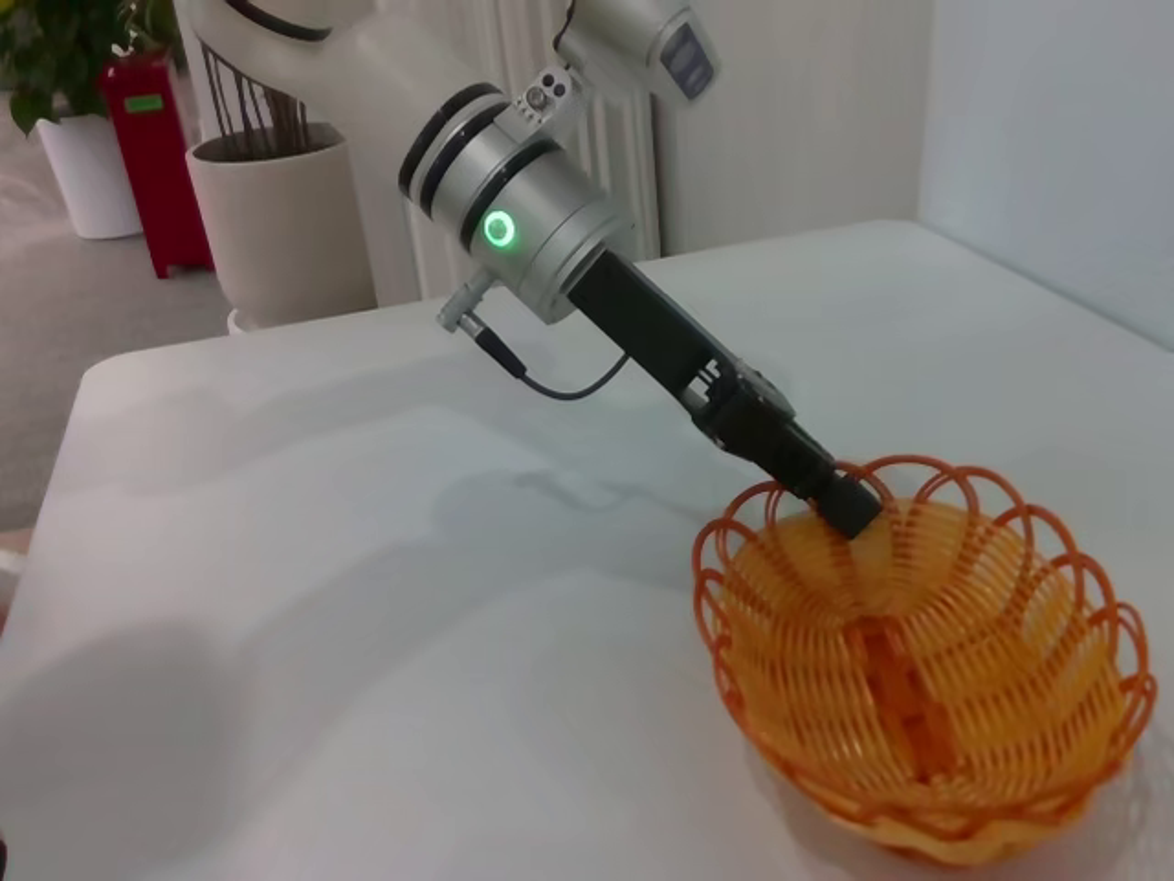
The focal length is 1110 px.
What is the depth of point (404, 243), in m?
2.027
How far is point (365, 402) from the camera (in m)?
0.645
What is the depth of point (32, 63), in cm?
308.5
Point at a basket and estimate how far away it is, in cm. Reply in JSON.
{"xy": [940, 674], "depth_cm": 37.8}
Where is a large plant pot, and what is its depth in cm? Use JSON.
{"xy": [283, 224], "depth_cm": 213.9}
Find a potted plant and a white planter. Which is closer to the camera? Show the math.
Potted plant: pixel (59, 44), depth ≈ 305.8 cm
White planter: pixel (83, 151), depth ≈ 338.6 cm
Compare the depths: 305.8 < 338.6
Answer: potted plant
